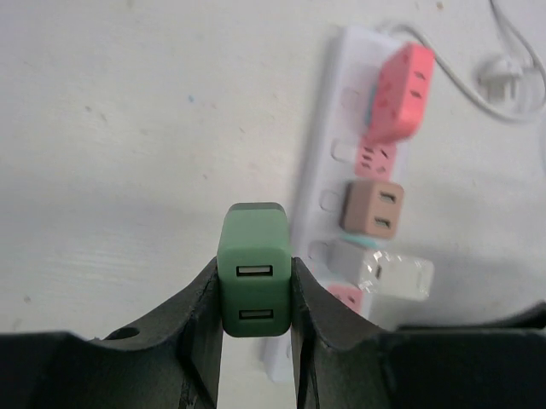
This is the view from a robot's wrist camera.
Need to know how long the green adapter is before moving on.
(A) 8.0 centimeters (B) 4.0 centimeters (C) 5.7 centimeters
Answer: (C) 5.7 centimeters
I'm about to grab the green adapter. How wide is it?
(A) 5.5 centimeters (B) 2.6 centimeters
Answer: (B) 2.6 centimeters
